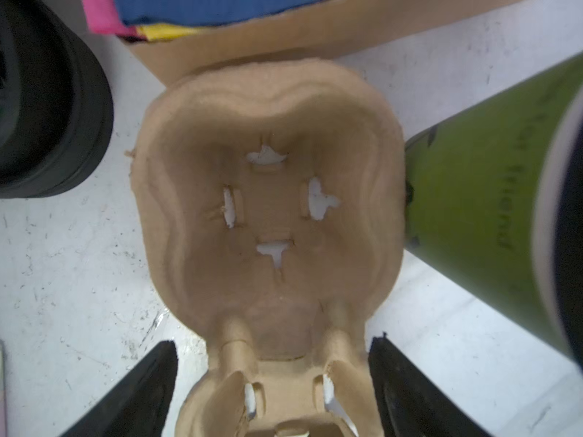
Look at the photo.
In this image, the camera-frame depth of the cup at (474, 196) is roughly 6.9 centimeters.
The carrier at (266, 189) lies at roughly 13.1 centimeters from the camera.
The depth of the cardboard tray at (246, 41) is 8.9 centimeters.
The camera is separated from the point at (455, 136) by 8.5 centimeters.
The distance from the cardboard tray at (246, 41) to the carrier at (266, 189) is 6.3 centimeters.
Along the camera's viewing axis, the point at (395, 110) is 14.5 centimeters out.
